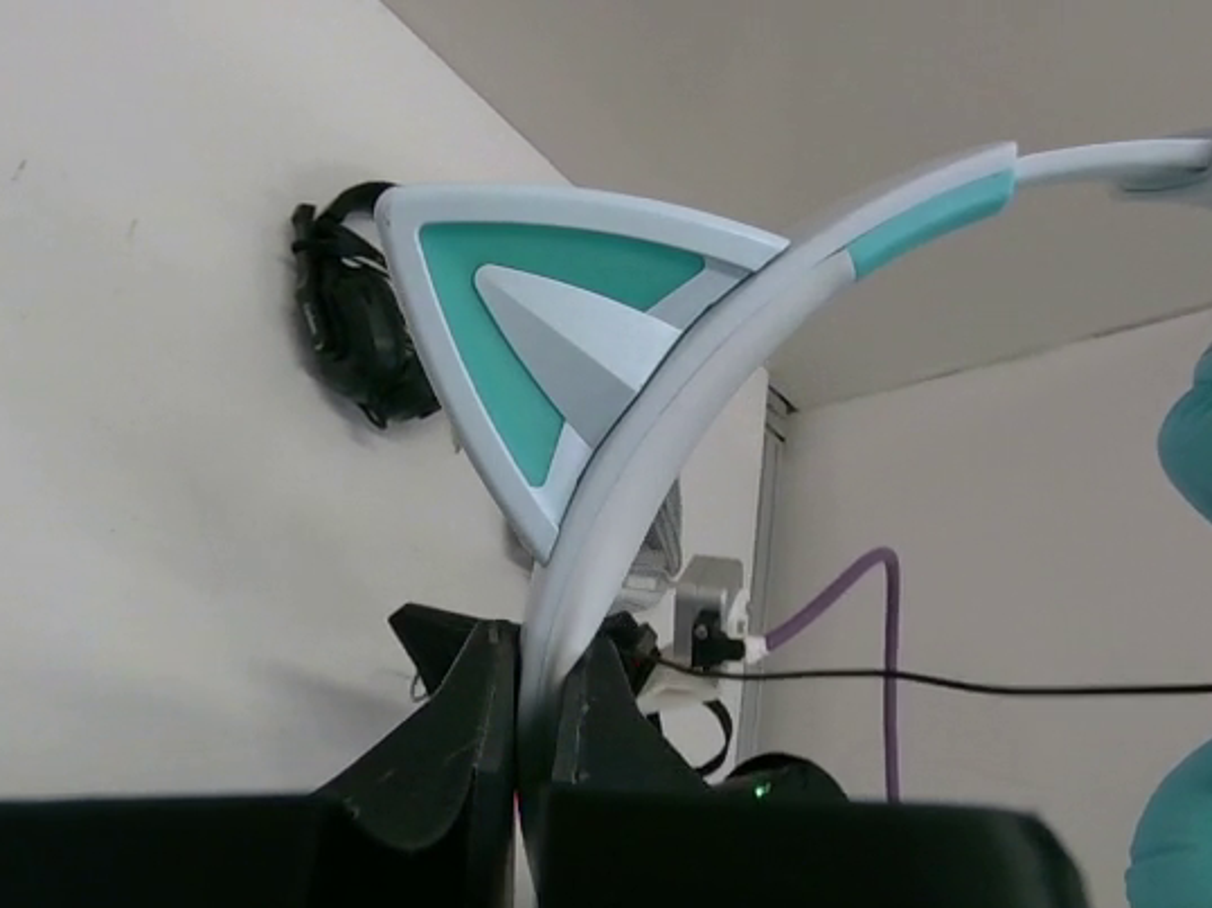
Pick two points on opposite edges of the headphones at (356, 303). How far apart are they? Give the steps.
Physical span ~ 16.3 cm
Edge pixels: (335, 200), (382, 425)
Span in pixels = sqrt((382 - 335)**2 + (425 - 200)**2) = 230 px
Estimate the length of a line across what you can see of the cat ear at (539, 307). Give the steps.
Physical span ~ 4.2 cm
Edge pixels: (387, 192), (640, 384)
Span in pixels = sqrt((640 - 387)**2 + (384 - 192)**2) = 318 px
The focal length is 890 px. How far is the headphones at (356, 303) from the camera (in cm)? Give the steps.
Distance = focal length * physical span / span in pixels = 890 * 16.3 / 230 = 63.1 cm
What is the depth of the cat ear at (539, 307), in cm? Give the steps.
Distance = focal length * physical span / span in pixels = 890 * 4.2 / 318 = 11.8 cm
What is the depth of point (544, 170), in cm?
85.3
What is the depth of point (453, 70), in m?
0.78
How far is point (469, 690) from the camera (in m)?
0.11
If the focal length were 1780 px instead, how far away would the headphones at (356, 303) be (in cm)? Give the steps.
Distance = focal length * physical span / span in pixels = 1780 * 16.3 / 230 = 126.1 cm
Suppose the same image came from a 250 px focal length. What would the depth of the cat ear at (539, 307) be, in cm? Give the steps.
Distance = focal length * physical span / span in pixels = 250 * 4.2 / 318 = 3.3 cm
